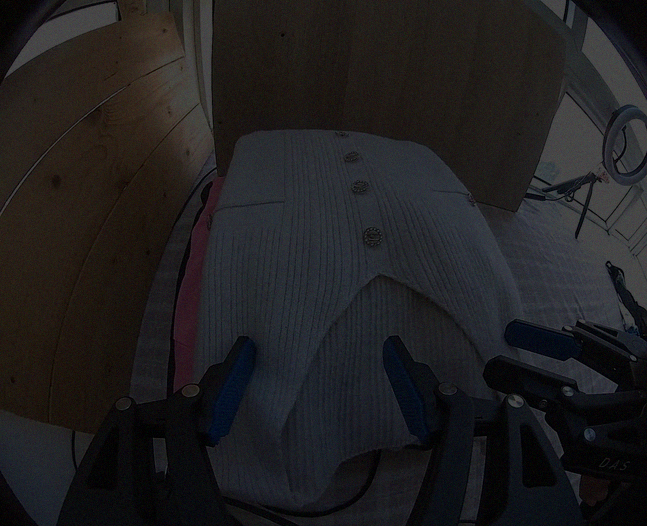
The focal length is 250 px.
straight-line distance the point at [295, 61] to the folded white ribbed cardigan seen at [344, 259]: 221 mm
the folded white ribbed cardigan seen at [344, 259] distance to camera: 128 mm
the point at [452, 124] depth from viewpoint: 243 mm
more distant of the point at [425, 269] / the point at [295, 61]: the point at [295, 61]
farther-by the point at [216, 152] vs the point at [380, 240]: 115 mm
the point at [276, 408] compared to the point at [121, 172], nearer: the point at [276, 408]
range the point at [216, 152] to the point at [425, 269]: 260 mm
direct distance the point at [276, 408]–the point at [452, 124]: 348 mm
